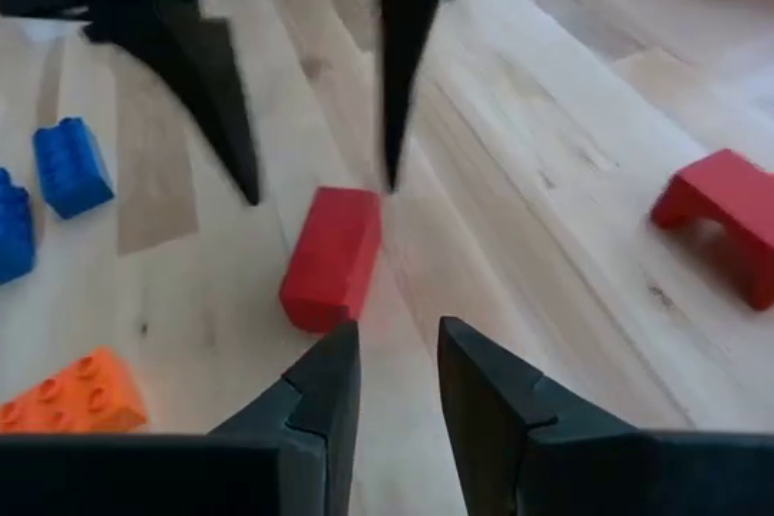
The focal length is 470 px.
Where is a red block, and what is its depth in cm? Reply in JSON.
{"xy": [327, 280], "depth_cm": 18.9}
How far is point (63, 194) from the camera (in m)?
0.258
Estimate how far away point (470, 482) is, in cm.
8.2
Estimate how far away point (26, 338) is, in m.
0.229
